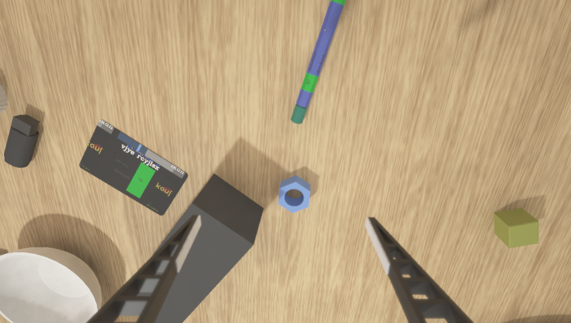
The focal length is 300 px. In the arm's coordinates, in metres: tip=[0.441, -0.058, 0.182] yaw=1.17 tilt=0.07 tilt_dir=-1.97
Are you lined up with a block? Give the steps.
Block: at (210, 246)
Going straight down, the gripper lands at: (294, 141)
Error right in the picture: about -0.060 m
Error up in the picture: about -0.069 m
Picture right, in the arm's axes = (cos(yaw), sin(yaw)) = (cos(1.17), sin(1.17)) = (0.390, 0.921)
Picture up, in the arm's axes = (-sin(yaw), cos(yaw)) = (-0.921, 0.390)
Move = error right * picture right + error up * picture up = -0.060 * (0.390, 0.921) + (-0.069) * (-0.921, 0.390) = (0.040, -0.082) m
New position = tip + move = (0.441, -0.058) + (0.040, -0.082) = (0.481, -0.140) m
Distance to move = sqrt(0.040^2 + (-0.082)^2) = 0.091 m
Lined up (within 0.02 m)? 0.091 >= 0.02, so no
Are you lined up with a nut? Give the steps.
Nut: at (291, 202)
Going straight down, the gripper lands at: (294, 141)
Error right in the picture: about -0.002 m
Error up in the picture: about -0.053 m
Picture right, in the arm's axes = (cos(yaw), sin(yaw)) = (cos(1.17), sin(1.17)) = (0.390, 0.921)
Picture up, in the arm's axes = (-sin(yaw), cos(yaw)) = (-0.921, 0.390)
Move = error right * picture right + error up * picture up = -0.002 * (0.390, 0.921) + (-0.053) * (-0.921, 0.390) = (0.048, -0.023) m
New position = tip + move = (0.441, -0.058) + (0.048, -0.023) = (0.489, -0.081) m
Distance to move = sqrt(0.048^2 + (-0.023)^2) = 0.053 m
Lined up (within 0.02 m)? 0.053 >= 0.02, so no
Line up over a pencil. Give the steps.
Pencil: at (317, 59)
Going straight down, the gripper lands at: (294, 141)
Error right in the picture: about 0.015 m
Error up in the picture: about 0.065 m
Picture right, in the arm's axes = (cos(yaw), sin(yaw)) = (cos(1.17), sin(1.17)) = (0.390, 0.921)
Picture up, in the arm's axes = (-sin(yaw), cos(yaw)) = (-0.921, 0.390)
Move = error right * picture right + error up * picture up = 0.015 * (0.390, 0.921) + 0.065 * (-0.921, 0.390) = (-0.054, 0.039) m
New position = tip + move = (0.441, -0.058) + (-0.054, 0.039) = (0.387, -0.019) m
Distance to move = sqrt((-0.054)^2 + 0.039^2) = 0.067 m
Lined up before the move (within 0.02 m)? 0.067 >= 0.02, so no
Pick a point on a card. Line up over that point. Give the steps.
Card: at (132, 168)
Going straight down, the gripper lands at: (294, 141)
Error right in the picture: about -0.144 m
Error up in the picture: about -0.030 m
Picture right, in the arm's axes = (cos(yaw), sin(yaw)) = (cos(1.17), sin(1.17)) = (0.390, 0.921)
Picture up, in the arm's axes = (-sin(yaw), cos(yaw)) = (-0.921, 0.390)
Move = error right * picture right + error up * picture up = -0.144 * (0.390, 0.921) + (-0.030) * (-0.921, 0.390) = (-0.029, -0.144) m
New position = tip + move = (0.441, -0.058) + (-0.029, -0.144) = (0.412, -0.202) m
Distance to move = sqrt((-0.029)^2 + (-0.144)^2) = 0.147 m
Lined up before the move (within 0.02 m)? 0.147 >= 0.02, so no
